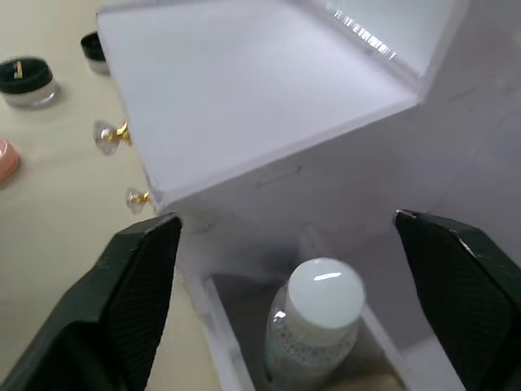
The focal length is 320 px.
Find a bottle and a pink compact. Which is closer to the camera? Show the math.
Bottle: at (312, 330), depth ≈ 9.2 cm
Pink compact: at (10, 158), depth ≈ 25.8 cm
Depths: 9.2 < 25.8
Closer: bottle
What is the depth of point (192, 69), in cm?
15.1
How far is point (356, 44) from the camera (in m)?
0.168
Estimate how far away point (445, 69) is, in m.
0.113
